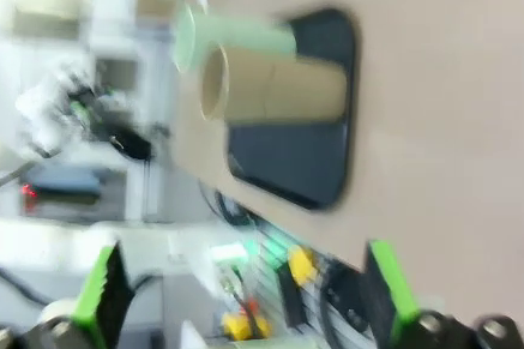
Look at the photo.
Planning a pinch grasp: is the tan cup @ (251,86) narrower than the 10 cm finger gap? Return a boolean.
true
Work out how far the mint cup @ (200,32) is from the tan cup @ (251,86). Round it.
14 cm
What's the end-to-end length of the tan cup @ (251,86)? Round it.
17 cm
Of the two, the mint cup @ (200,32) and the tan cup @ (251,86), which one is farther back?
the mint cup
